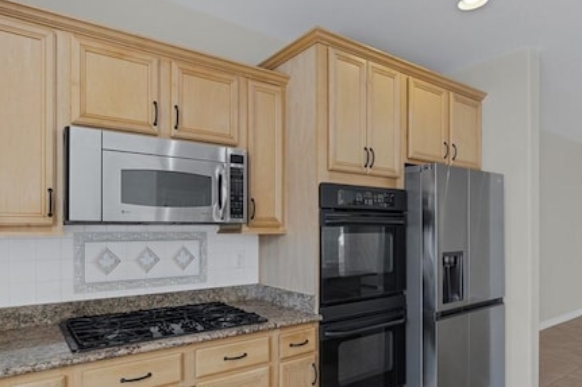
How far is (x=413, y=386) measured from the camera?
2497 millimetres

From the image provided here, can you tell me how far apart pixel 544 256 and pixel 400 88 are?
4.14 meters

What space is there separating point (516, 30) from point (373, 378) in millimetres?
2565

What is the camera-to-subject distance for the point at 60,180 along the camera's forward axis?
1.71 metres

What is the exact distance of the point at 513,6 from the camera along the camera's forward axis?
259cm

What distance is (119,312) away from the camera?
206cm

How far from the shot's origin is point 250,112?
233 cm

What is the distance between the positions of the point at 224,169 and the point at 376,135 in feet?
3.35

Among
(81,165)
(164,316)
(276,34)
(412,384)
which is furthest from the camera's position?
(276,34)

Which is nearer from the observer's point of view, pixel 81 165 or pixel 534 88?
pixel 81 165

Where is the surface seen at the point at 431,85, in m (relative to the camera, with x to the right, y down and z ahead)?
(1.00, -0.76, 2.93)

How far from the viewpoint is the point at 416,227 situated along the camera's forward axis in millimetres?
2570

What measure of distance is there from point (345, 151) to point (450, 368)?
5.24 feet

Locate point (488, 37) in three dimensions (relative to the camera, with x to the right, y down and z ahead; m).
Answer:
(1.41, -1.11, 2.99)

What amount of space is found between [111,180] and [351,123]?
55.7 inches

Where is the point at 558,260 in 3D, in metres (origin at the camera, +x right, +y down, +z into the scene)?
(3.82, 1.00, 5.70)

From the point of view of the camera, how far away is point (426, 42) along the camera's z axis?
10.0ft

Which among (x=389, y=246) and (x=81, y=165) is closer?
(x=81, y=165)

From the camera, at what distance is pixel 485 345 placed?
2.83 m

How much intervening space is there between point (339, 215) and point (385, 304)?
0.70 metres

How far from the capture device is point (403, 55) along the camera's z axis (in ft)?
10.7

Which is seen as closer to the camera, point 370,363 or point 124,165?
point 124,165

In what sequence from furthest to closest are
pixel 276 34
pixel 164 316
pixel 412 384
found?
pixel 276 34
pixel 412 384
pixel 164 316
